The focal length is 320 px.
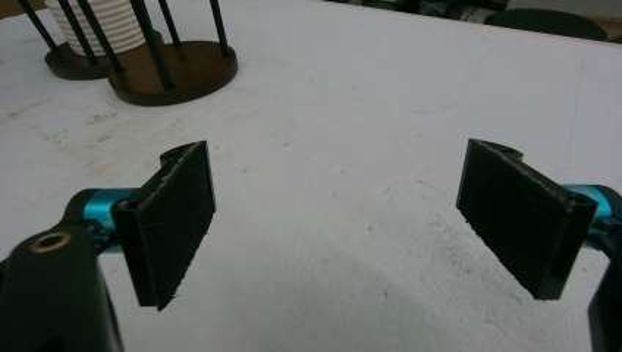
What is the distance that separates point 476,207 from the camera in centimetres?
9.8

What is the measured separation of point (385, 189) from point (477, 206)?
0.076 meters

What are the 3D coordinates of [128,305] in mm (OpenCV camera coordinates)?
(-75, 54, 130)

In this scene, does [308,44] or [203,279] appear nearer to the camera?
[203,279]

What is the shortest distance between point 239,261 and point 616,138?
0.234 meters

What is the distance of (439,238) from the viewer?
147 millimetres

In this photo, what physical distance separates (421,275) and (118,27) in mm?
325

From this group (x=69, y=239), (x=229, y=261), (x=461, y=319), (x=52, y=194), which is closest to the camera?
(x=69, y=239)

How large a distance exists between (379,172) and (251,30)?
0.265 m

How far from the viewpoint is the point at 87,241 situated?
0.061 meters

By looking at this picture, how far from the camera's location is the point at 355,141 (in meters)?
0.203

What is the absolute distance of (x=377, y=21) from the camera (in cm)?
36.5

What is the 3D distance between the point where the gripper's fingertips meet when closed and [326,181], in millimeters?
66

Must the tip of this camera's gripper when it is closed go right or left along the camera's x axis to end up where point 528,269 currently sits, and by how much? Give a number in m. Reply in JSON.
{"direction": "right", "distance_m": 0.043}

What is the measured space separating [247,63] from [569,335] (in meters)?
0.287

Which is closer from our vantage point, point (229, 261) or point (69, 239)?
point (69, 239)

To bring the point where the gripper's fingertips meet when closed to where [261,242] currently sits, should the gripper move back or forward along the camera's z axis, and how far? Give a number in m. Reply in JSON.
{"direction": "forward", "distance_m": 0.038}

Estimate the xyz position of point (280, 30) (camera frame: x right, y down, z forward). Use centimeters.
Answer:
(-3.3, -16.4, 35.7)

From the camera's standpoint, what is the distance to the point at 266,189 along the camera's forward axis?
0.576 ft

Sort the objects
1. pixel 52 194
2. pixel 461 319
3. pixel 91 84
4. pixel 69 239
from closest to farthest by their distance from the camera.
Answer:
pixel 69 239
pixel 461 319
pixel 52 194
pixel 91 84

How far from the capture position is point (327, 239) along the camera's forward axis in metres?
0.150

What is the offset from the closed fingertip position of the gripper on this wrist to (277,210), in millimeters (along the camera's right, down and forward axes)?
(-26, 11, 52)

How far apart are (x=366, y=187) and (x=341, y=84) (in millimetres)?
117

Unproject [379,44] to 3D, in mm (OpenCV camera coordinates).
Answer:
(68, -130, 315)

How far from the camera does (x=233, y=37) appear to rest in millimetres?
347

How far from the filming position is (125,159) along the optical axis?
200 mm
